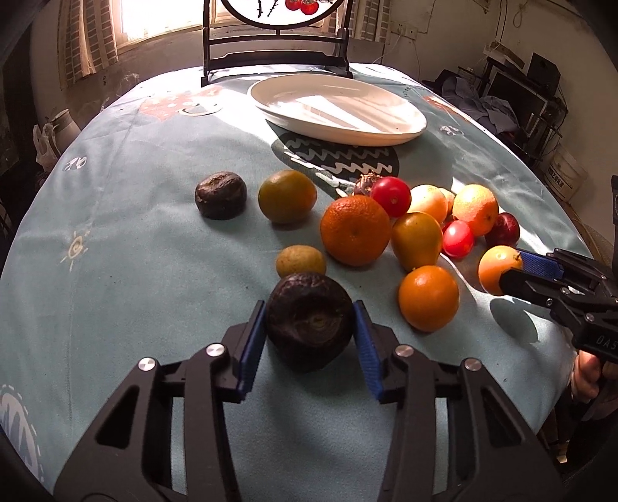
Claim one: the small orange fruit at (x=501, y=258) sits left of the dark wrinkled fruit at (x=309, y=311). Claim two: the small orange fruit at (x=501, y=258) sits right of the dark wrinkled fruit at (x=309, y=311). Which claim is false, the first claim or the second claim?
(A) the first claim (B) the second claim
(A)
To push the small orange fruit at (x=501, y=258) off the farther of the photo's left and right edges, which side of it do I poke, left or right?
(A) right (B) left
(A)
